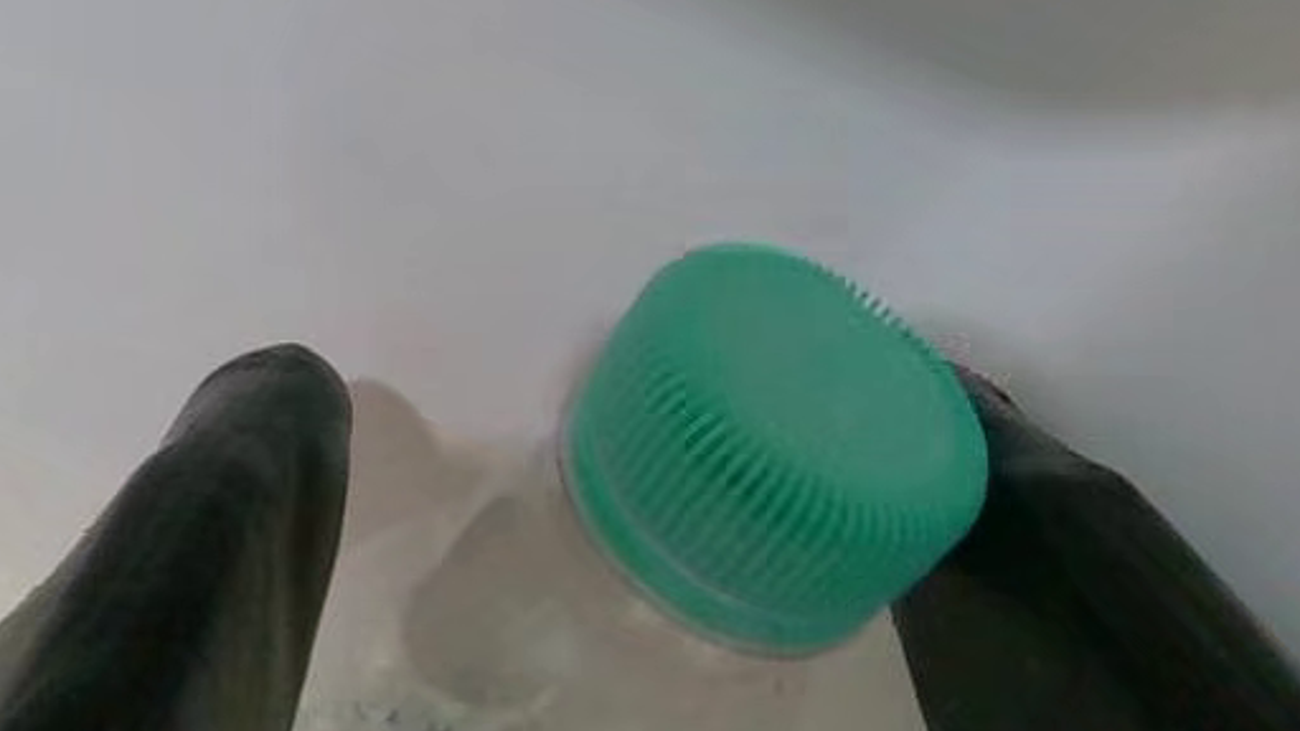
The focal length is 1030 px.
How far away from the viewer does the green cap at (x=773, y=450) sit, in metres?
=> 0.070
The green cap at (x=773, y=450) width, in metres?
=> 0.028
